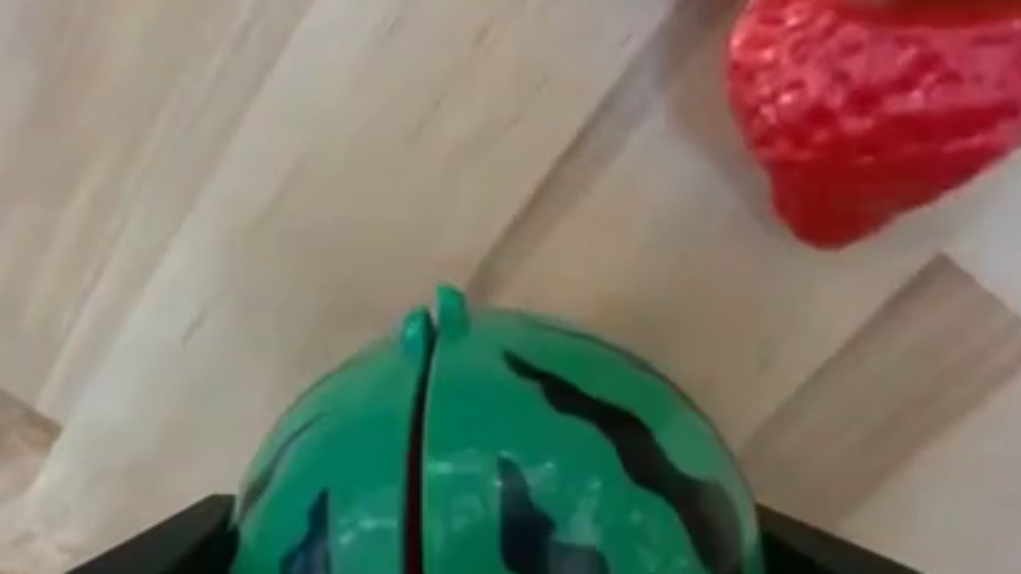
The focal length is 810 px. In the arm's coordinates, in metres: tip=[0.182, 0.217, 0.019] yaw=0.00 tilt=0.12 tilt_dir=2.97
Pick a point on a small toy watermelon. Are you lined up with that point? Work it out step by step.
Small toy watermelon: pixel (495, 565)
Going straight down, the gripper lands at: (478, 531)
Offset right in the picture ~ 0.003 m
Offset up in the picture ~ 0.013 m, after correcting for the viewing angle (in raw pixels, the point is below the landing spot)
Picture right, in the arm's axes = (cos(yaw), sin(yaw)) = (cos(0.00), sin(0.00)) = (1.000, 0.000)
Picture up, in the arm's axes = (-sin(yaw), cos(yaw)) = (0.000, 1.000)
Move = offset right * picture right + offset up * picture up = 0.003 * (1.000, 0.000) + 0.013 * (0.000, 1.000) = (0.003, 0.013) m
Goal = tip + move = (0.182, 0.217) + (0.003, 0.013) = (0.185, 0.230) m
Distance to move = sqrt(0.003**2 + 0.013**2) = 0.013 m
Lined up (within 0.02 m)? 0.013 < 0.02, so yes
